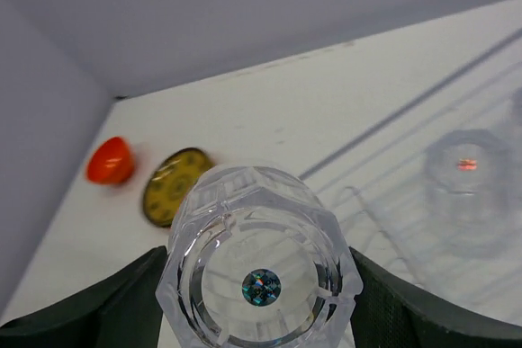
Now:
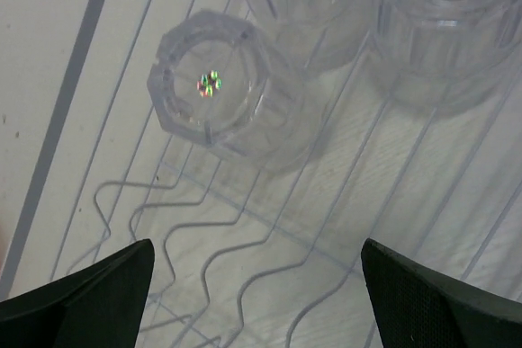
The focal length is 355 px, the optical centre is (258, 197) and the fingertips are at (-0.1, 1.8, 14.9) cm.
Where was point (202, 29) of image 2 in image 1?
[478, 138]
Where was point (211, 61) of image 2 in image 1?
[474, 155]
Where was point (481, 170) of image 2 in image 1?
out of view
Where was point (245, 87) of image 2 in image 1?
[488, 177]
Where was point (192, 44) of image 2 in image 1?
[467, 142]
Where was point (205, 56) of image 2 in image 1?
[472, 151]
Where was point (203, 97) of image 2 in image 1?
[459, 169]
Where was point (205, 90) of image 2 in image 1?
[463, 166]
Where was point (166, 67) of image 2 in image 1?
[445, 146]
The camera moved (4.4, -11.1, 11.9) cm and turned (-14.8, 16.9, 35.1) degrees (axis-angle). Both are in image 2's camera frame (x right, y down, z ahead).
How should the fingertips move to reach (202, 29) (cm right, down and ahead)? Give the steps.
Same point in image 1: (478, 138)
Lens distortion: small
With the camera's turn undone = (478, 138) rotated by (14.8, -16.9, -35.1) degrees = (276, -36)
Shift in x = 276 - 202 = 74 px
Pixels from centre = 276 - 258 = 18 px
Depth = (focal length × move right - pixels from centre × move ahead) / shift = (355 × 4.4 - 18 × 11.9) / 74 = (1562 - 214.2) / 74 = 1347.8 / 74 = 18.2 cm
Right of the camera = (x - centre x) × depth / focal length = (202 - 258) × 18.2 / 355 = -2.9 cm
Down from the camera = (y - centre y) × depth / focal length = (29 - 197) × 18.2 / 355 = -8.6 cm
From the fingertips = (right, down, depth) - fingertips = (-2.9, -8.6, 18.2) - (-0.1, 1.8, 14.9) = (-2.8, -10.4, 3.3) cm
Between the fingers? no
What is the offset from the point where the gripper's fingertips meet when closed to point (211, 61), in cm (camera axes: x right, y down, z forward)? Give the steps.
Same point in image 1: (474, 155)
Lens distortion: small
With the camera's turn undone = (474, 155) rotated by (14.8, -16.9, -35.1) degrees = (282, -17)
Shift in y = -17 - 61 = -78 px
Pixels from centre = -17 - 197 = -214 px
Depth = (focal length × move down - pixels from centre × move ahead) / shift = (355 × (-11.1) - (-214) × 11.9) / (-78) = (-3940.5 - (-2546.6)) / (-78) = -1393.9 / (-78) = 17.9 cm
Right of the camera = (x - centre x) × depth / focal length = (211 - 258) × 17.9 / 355 = -2.4 cm
Down from the camera = (y - centre y) × depth / focal length = (61 - 197) × 17.9 / 355 = -6.9 cm
From the fingertips = (right, down, depth) - fingertips = (-2.4, -6.9, 17.9) - (-0.1, 1.8, 14.9) = (-2.3, -8.7, 3.0) cm
Between the fingers? no
